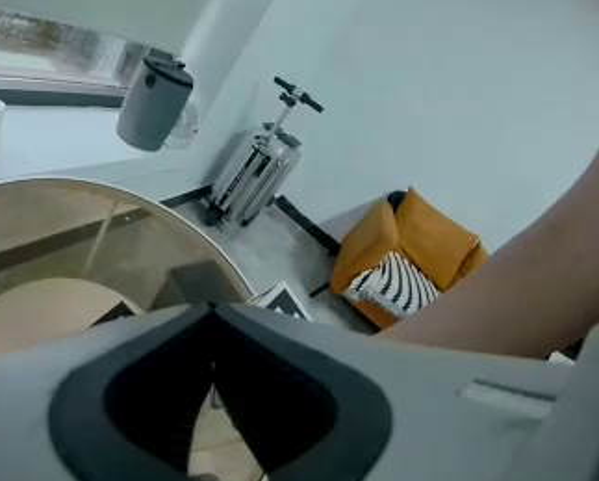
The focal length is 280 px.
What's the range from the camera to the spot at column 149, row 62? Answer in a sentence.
I'd estimate 0.6 m.
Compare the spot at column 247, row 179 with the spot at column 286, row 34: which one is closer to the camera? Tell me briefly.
The spot at column 286, row 34.
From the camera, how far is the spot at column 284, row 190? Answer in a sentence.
It's about 2.1 m away.
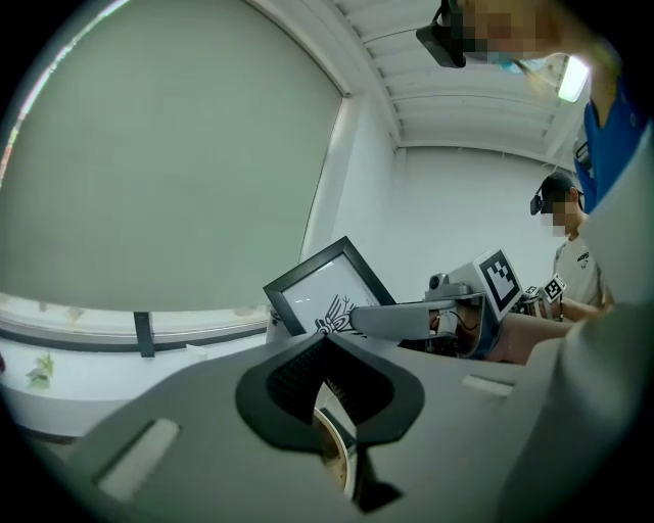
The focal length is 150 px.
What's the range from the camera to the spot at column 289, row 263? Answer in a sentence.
I'd estimate 1.1 m.
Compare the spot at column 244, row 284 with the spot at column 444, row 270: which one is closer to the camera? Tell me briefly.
The spot at column 244, row 284.
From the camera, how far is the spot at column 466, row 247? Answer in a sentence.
It's about 1.4 m away.
